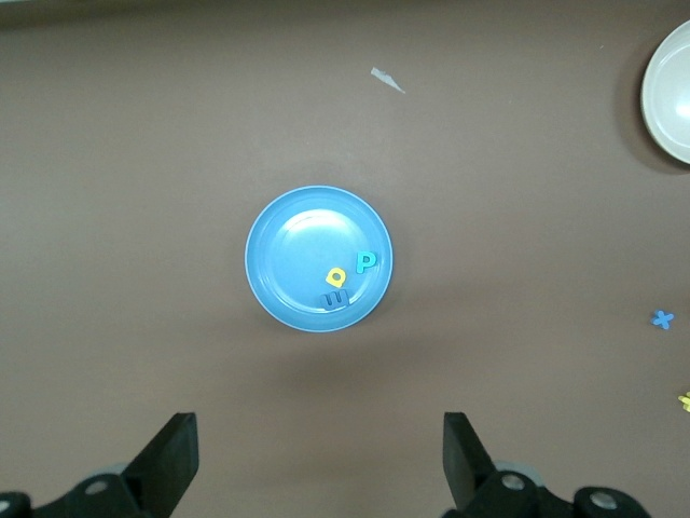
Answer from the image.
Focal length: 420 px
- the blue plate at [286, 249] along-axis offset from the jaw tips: 416mm
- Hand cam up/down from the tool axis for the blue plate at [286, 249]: up
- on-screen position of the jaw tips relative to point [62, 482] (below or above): above
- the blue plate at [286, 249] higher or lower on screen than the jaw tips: higher
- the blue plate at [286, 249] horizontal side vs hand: left
